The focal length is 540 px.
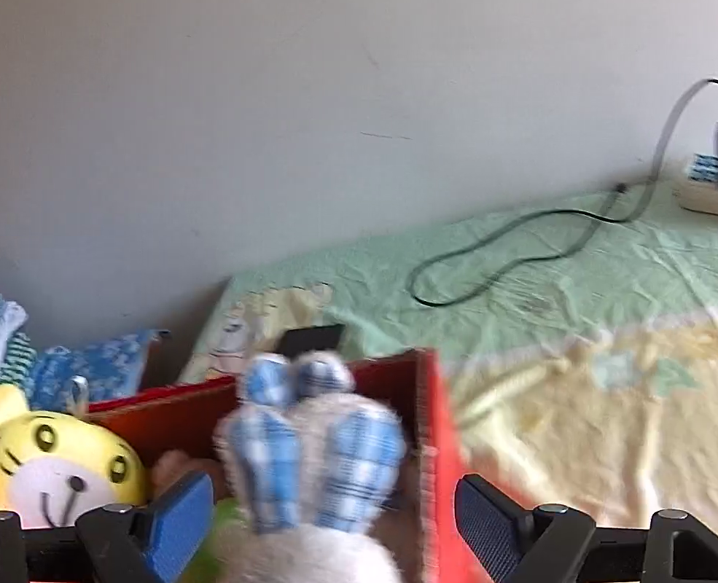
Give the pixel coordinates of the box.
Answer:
[436, 458]

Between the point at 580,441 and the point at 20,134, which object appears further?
the point at 20,134

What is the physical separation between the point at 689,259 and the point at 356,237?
402 mm

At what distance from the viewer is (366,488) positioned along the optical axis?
194mm

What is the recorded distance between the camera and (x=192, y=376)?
57.2 centimetres

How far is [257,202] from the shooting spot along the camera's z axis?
0.682 meters

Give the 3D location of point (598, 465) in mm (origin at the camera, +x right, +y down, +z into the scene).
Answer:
(163, 113, 329)

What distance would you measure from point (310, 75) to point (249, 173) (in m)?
0.148

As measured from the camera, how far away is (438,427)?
0.248 metres

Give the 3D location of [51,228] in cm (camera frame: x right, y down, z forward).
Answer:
(-46.1, -10.5, 72.7)

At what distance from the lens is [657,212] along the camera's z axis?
54.9 centimetres

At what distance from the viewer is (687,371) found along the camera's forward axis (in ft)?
1.192

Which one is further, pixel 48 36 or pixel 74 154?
pixel 74 154

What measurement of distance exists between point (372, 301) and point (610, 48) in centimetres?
40.0

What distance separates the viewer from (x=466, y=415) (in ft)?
1.324

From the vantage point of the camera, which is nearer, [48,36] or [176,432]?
[176,432]

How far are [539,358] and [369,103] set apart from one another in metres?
0.345

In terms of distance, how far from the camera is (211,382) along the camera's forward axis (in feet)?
1.046
